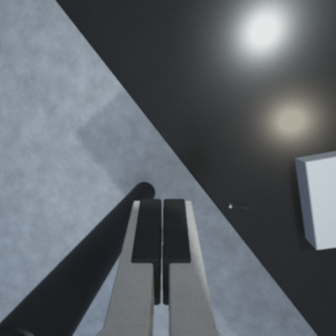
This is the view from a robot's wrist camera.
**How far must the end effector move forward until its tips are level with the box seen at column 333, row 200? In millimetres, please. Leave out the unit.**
102

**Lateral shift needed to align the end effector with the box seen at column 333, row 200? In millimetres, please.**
right by 151

